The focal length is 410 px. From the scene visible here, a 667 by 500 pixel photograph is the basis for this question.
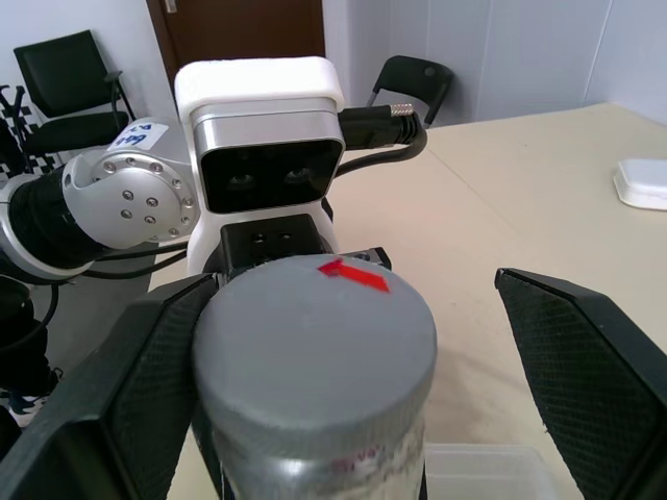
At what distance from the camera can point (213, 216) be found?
0.14m

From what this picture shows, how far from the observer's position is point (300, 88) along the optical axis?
0.403 feet

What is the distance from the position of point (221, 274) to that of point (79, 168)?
0.11 meters

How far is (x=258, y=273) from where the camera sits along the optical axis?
0.309 ft

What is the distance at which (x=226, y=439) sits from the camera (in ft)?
0.24

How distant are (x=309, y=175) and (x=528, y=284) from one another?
7.5cm

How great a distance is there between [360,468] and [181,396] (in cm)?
3.4

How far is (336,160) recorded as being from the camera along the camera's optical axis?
131 mm

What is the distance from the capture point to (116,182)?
194mm

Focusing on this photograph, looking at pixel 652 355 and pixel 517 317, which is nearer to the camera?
pixel 652 355

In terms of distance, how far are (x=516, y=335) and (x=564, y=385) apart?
0.02 m

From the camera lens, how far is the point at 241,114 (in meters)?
0.12

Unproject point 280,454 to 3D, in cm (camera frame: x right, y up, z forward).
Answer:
(-0.8, -3.3, 6.7)

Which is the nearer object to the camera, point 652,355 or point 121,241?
point 652,355

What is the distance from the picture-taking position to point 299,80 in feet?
0.41

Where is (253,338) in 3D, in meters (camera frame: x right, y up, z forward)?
(-0.014, -0.017, 0.078)

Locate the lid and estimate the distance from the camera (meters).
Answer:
(312, 324), 0.079 meters

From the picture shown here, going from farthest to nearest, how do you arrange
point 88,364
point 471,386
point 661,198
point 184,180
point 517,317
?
point 661,198
point 471,386
point 184,180
point 517,317
point 88,364
